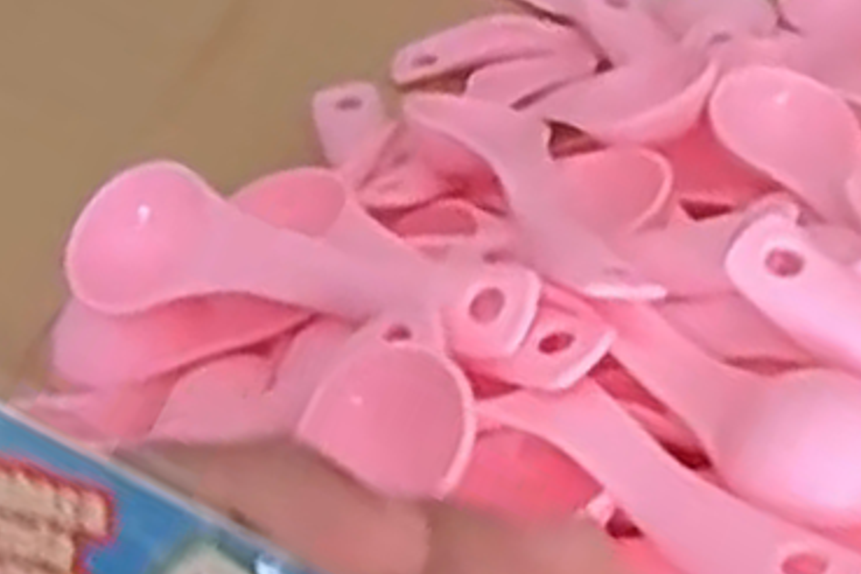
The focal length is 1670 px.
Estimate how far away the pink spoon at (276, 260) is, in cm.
35.3
